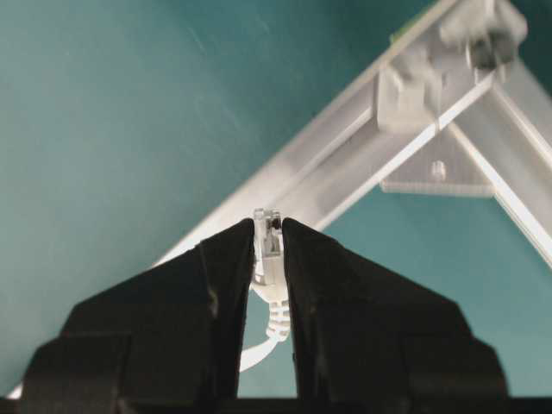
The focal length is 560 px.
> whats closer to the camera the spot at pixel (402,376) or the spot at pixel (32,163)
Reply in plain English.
Weighing the spot at pixel (402,376) against the spot at pixel (32,163) for camera distance, the nearer is the spot at pixel (402,376).
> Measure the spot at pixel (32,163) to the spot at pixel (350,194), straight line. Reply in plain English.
The vector from the spot at pixel (32,163) to the spot at pixel (350,194) has a length of 13.7 cm.
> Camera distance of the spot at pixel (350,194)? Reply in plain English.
The depth of the spot at pixel (350,194) is 19.7 cm.
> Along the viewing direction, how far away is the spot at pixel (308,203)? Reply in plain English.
From where the picture was taken, the spot at pixel (308,203) is about 19.9 cm away.
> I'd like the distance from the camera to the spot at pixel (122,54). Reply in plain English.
The range from the camera to the spot at pixel (122,54) is 22.5 cm.
